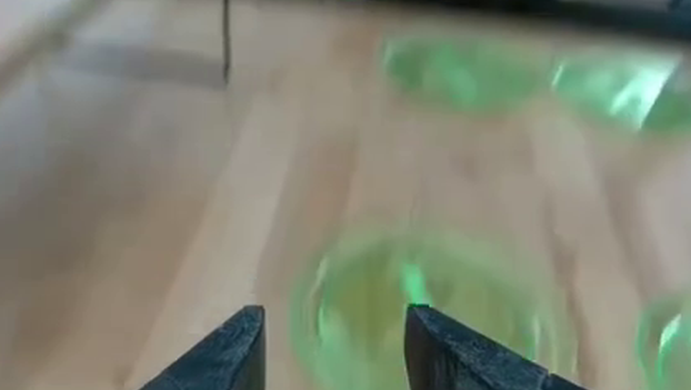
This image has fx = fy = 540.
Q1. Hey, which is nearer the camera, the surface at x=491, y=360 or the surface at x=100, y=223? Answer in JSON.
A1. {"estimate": "surface at x=491, y=360"}

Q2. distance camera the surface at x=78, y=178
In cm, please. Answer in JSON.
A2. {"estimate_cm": 37.1}

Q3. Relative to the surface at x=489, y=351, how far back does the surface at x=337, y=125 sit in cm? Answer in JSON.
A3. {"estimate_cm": 37.8}

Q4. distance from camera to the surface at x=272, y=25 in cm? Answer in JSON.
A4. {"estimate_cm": 59.4}

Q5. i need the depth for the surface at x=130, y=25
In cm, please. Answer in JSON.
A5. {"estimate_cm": 56.1}

